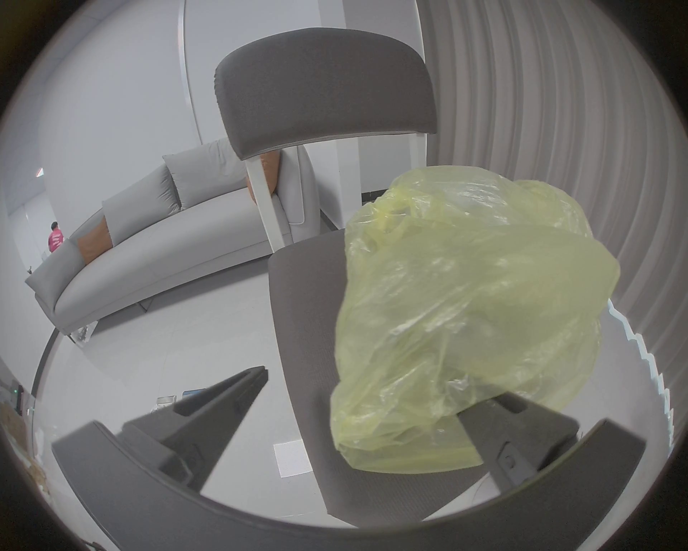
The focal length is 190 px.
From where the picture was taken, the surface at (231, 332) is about 70.3 cm away.
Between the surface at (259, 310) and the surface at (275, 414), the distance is 46.3 cm.
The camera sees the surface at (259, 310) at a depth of 79.5 cm.
